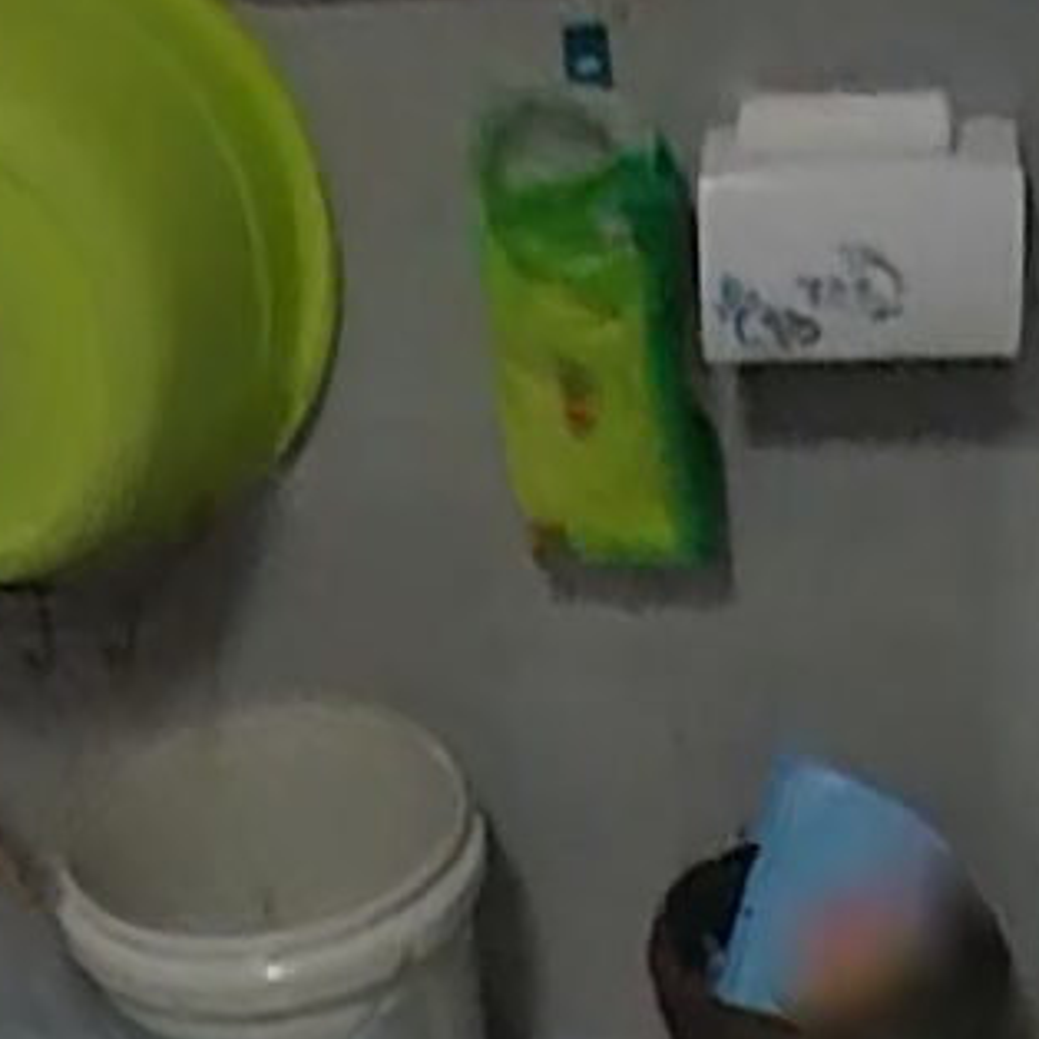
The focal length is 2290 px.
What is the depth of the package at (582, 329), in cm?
159.9
